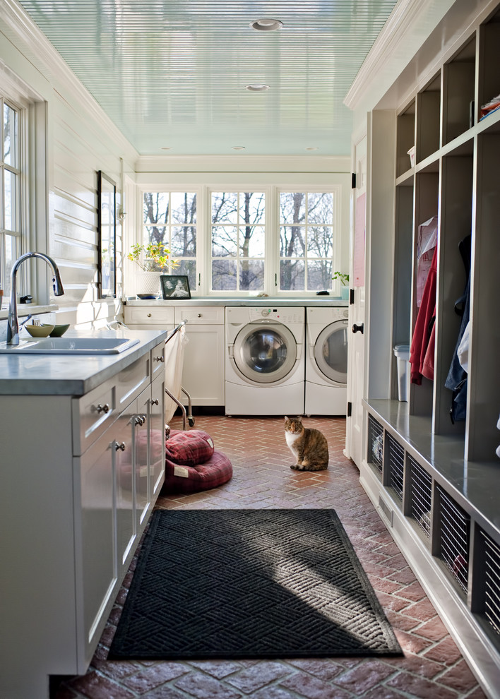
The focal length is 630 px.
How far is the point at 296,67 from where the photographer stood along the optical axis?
3719 mm

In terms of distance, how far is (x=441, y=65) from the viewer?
2.74 meters

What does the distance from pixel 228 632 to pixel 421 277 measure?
196 centimetres

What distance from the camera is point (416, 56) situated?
277 centimetres

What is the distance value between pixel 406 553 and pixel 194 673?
3.80 ft

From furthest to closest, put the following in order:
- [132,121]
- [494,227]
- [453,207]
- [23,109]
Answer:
[132,121] > [23,109] > [453,207] > [494,227]

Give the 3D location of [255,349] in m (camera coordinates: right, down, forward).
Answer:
(0.05, 0.00, 5.76)

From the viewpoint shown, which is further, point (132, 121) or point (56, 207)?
point (132, 121)

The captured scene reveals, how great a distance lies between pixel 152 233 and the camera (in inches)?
256

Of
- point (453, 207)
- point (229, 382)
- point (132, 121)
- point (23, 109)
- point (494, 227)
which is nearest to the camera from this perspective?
point (494, 227)

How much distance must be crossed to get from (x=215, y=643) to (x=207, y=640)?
34 mm

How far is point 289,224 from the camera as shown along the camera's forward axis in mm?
6473

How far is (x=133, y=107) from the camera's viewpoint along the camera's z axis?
4.51 meters

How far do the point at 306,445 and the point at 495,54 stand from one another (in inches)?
102

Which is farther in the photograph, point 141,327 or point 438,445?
point 141,327

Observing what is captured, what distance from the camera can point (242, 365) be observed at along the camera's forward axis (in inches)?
226

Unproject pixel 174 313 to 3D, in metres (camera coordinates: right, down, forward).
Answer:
(-0.70, -0.33, 5.79)

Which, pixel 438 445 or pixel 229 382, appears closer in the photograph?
pixel 438 445

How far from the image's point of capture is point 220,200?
21.3 feet

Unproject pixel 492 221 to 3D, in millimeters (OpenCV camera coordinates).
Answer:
(874, -462, 2252)

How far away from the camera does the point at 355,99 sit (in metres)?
4.05

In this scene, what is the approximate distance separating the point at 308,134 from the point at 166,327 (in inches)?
83.8

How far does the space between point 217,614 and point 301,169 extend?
502 cm
